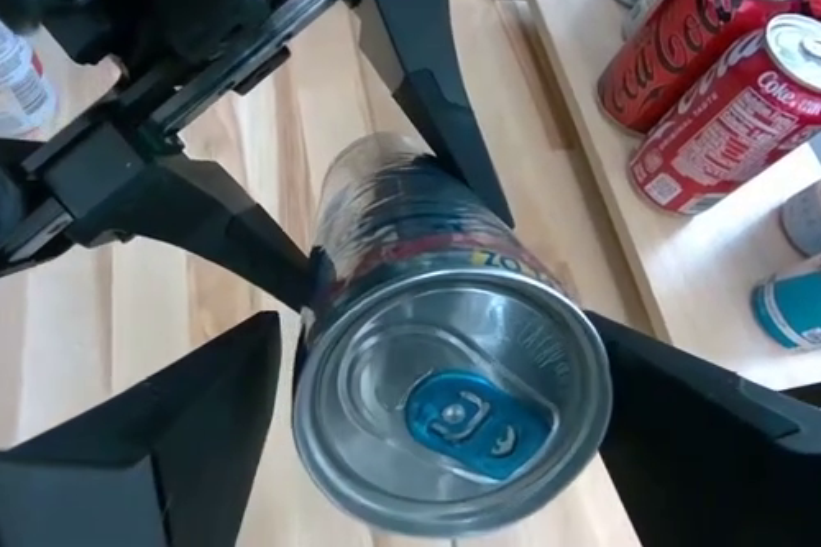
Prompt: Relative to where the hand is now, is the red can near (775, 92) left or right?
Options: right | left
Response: right

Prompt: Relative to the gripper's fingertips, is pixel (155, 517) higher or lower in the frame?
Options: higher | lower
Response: lower

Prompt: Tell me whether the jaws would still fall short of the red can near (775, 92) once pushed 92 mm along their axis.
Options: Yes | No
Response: Yes

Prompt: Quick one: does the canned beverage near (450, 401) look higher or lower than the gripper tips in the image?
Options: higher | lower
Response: lower

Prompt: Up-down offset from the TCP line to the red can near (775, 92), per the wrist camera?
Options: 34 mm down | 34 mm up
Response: 34 mm up

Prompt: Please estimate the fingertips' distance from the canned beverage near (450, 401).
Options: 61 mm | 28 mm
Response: 28 mm

